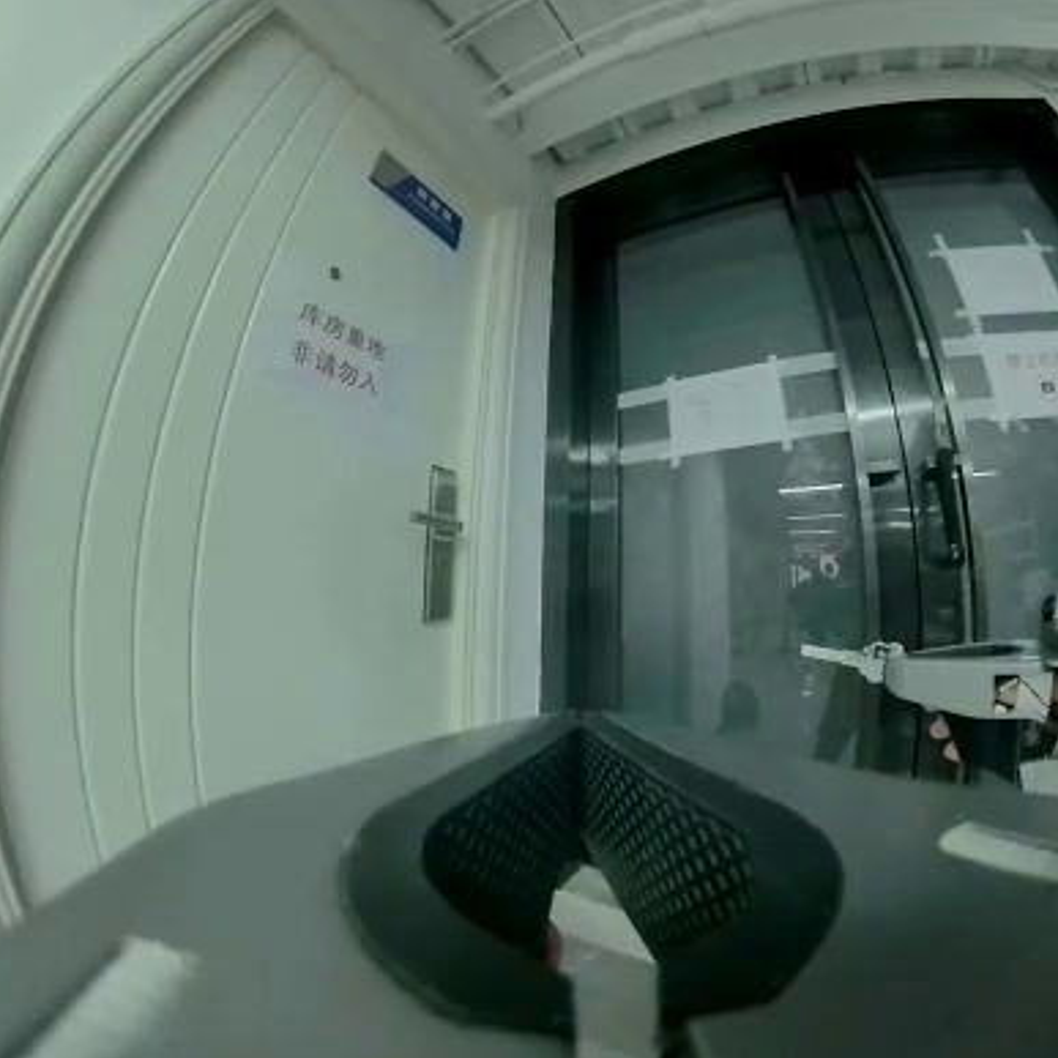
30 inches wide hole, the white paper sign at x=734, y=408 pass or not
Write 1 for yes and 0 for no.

1

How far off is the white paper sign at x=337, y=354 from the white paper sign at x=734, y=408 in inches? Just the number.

37.1

